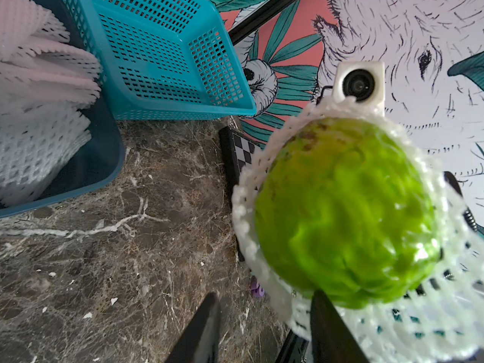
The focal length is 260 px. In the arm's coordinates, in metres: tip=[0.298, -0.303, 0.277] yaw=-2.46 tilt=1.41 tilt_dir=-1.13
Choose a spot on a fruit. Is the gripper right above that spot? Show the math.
Fruit: at (347, 228)
Where the gripper would land: (264, 303)
Error right in the image ≈ -0.012 m, ignoring height (the point only appears right of the landing spot because of the viewpoint)
Error up in the image ≈ 0.010 m
Image right, in the arm's axes = (cos(yaw), sin(yaw)) = (cos(-2.46), sin(-2.46)) = (-0.777, -0.630)
Image up, in the arm's axes = (-sin(yaw), cos(yaw)) = (0.630, -0.777)
Move = error right × image right + error up × image up = -0.012 × (-0.777, -0.630) + 0.010 × (0.630, -0.777) = (0.016, 0.000) m
New position = tip + move = (0.298, -0.303) + (0.016, 0.000) = (0.314, -0.303) m
Distance to move = √(0.016² + 0.000²) = 0.016 m
Lined up (within 0.02 m)? 0.016 < 0.02, so yes
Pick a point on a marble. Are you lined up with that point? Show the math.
Marble: at (53, 299)
Where the gripper would land: (264, 303)
Error right in the image ≈ 0.019 m, ignoring height (the point only appears left of the landing spot because of the viewpoint)
Error up in the image ≈ 0.058 m
Image right, in the arm's axes = (cos(yaw), sin(yaw)) = (cos(-2.46), sin(-2.46)) = (-0.777, -0.630)
Image up, in the arm's axes = (-sin(yaw), cos(yaw)) = (0.630, -0.777)
Move = error right × image right + error up × image up = 0.019 × (-0.777, -0.630) + 0.058 × (0.630, -0.777) = (0.022, -0.057) m
New position = tip + move = (0.298, -0.303) + (0.022, -0.057) = (0.320, -0.360) m
Distance to move = √(0.022² + (-0.057)²) = 0.061 m
Lined up (within 0.02 m)? 0.061 ≥ 0.02, so no
